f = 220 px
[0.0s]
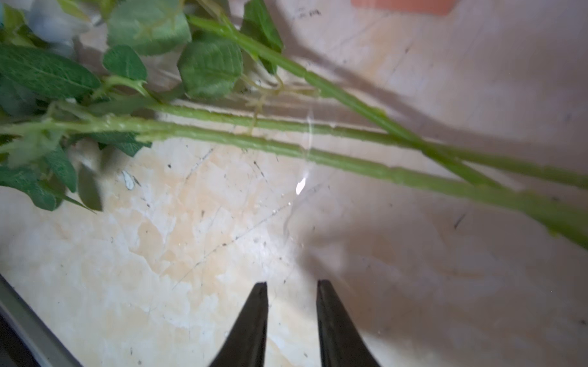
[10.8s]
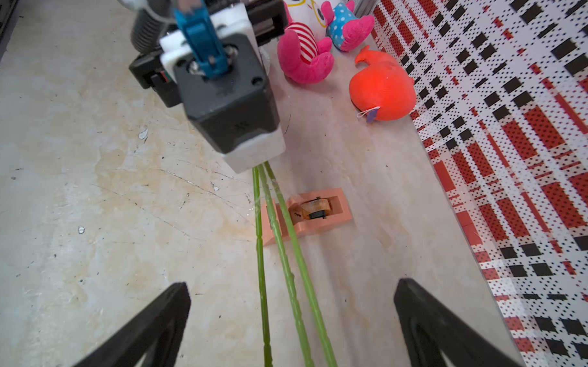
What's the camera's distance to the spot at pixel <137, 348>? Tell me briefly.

Looks like 6.8 centimeters.

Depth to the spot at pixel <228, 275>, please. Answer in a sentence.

The camera is 26.7 centimeters from the spot at pixel <228, 275>.

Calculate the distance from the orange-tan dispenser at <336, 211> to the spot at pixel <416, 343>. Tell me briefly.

Looks like 21.5 centimeters.

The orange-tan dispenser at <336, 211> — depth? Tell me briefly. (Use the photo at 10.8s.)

30.1 centimeters, roughly.

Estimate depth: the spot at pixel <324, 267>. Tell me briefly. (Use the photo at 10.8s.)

Around 31.4 centimeters.

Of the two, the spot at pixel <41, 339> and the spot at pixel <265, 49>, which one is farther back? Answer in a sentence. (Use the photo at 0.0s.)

I think the spot at pixel <41, 339>.

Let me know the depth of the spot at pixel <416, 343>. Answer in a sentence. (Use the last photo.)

The spot at pixel <416, 343> sits about 8.7 centimeters away.

